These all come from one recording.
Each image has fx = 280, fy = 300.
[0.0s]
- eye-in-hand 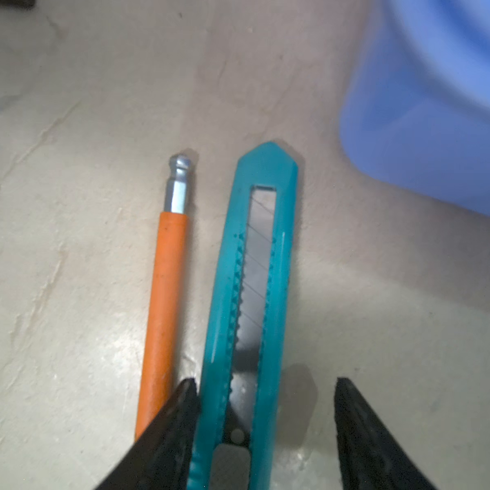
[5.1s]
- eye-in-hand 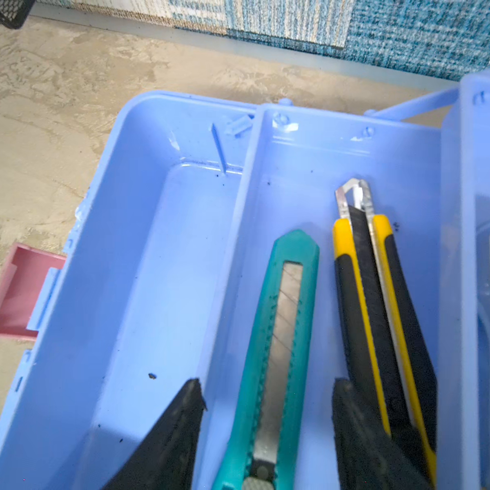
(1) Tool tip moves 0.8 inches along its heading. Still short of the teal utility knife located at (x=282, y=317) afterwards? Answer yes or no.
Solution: Yes
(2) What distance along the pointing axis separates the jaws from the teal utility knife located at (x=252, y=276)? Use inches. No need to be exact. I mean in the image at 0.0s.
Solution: 1 inch
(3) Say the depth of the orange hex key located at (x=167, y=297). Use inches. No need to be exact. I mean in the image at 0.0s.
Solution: 4 inches
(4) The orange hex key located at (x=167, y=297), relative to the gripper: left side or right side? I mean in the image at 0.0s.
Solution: Left
